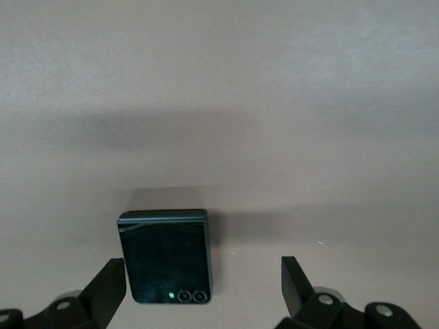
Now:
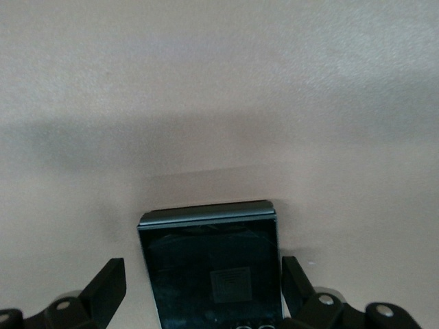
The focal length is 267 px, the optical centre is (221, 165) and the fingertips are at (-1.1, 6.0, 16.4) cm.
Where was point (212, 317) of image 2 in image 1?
[165, 284]
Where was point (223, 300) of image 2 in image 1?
[171, 273]
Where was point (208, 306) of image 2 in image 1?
[162, 276]
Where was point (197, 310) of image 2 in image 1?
[155, 279]
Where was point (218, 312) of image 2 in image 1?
[168, 280]
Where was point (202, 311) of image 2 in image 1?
[158, 279]
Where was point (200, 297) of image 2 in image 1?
[157, 270]
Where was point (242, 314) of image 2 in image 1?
[184, 283]
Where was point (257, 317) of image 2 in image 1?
[193, 285]
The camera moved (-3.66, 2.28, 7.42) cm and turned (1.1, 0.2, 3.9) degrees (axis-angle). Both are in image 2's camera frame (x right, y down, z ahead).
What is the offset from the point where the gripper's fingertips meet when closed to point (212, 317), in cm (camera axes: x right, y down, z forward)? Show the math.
In image 1: (165, 284)
Lens distortion: small
Corrected for the turn = (165, 284) rotated by (-1.1, -0.2, -3.9) degrees = (172, 294)
Disparity in x = 172 - 212 = -40 px
Pixels from centre = 172 - 221 = -49 px
Depth = (focal length × move right - pixels from centre × move ahead) / disparity = (267 × (-3.66) - (-49) × 7.42) / (-40) = (-977.22 - (-363.58)) / (-40) = -613.64 / (-40) = 15.3 cm
Right of the camera = (x - centre x) × depth / focal length = (212 - 221) × 15.3 / 267 = -0.5 cm
Down from the camera = (y - centre y) × depth / focal length = (317 - 165) × 15.3 / 267 = 8.7 cm
From the fingertips = (right, down, depth) - fingertips = (-0.5, 8.7, 15.3) - (-1.1, 6.0, 16.4) = (0.6, 2.7, -1.1) cm
Between the fingers? no
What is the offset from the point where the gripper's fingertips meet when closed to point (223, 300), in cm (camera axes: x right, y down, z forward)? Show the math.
In image 1: (171, 273)
Lens distortion: small
Corrected for the turn = (171, 273) rotated by (-1.1, -0.2, -3.9) degrees = (177, 282)
Disparity in x = 177 - 223 = -46 px
Pixels from centre = 177 - 221 = -44 px
Depth = (focal length × move right - pixels from centre × move ahead) / disparity = (267 × (-3.66) - (-44) × 7.42) / (-46) = (-977.22 - (-326.48)) / (-46) = -650.74 / (-46) = 14.1 cm
Right of the camera = (x - centre x) × depth / focal length = (223 - 221) × 14.1 / 267 = 0.1 cm
Down from the camera = (y - centre y) × depth / focal length = (300 - 165) × 14.1 / 267 = 7.1 cm
From the fingertips = (right, down, depth) - fingertips = (0.1, 7.1, 14.1) - (-1.1, 6.0, 16.4) = (1.2, 1.1, -2.3) cm
Between the fingers? maybe
